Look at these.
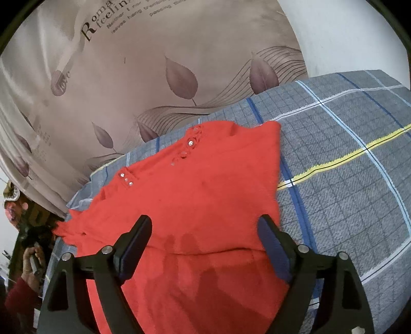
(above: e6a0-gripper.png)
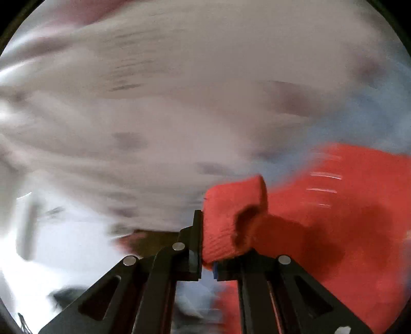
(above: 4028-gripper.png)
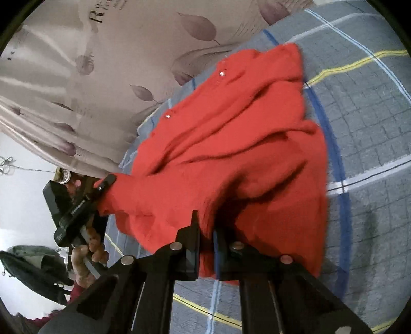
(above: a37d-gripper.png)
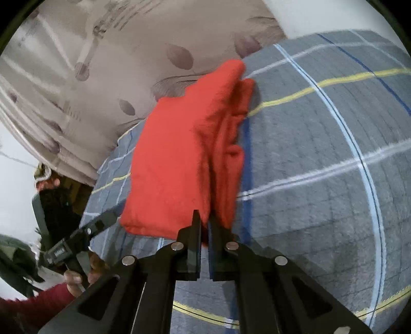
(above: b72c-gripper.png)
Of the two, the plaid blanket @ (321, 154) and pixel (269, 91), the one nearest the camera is the plaid blanket @ (321, 154).
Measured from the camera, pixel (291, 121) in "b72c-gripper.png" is 14 cm away.
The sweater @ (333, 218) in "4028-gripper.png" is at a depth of 14 cm.
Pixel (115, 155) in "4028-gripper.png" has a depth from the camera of 40 cm.
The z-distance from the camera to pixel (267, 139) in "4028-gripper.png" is 27 cm.
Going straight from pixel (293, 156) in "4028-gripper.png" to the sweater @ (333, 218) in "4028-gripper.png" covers 14 cm.
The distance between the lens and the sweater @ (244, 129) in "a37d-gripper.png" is 15 cm.
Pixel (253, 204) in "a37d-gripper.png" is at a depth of 12 cm.
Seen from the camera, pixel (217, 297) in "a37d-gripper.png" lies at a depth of 11 cm.
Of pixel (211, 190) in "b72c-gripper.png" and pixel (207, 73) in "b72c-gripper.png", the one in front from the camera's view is pixel (211, 190) in "b72c-gripper.png".
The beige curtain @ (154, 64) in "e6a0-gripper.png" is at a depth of 22 cm.
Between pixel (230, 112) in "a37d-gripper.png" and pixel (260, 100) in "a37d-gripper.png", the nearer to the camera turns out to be pixel (260, 100) in "a37d-gripper.png".
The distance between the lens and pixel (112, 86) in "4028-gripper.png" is 17 cm.
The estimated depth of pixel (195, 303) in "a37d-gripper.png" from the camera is 12 cm.
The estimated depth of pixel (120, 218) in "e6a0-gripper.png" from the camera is 20 cm.
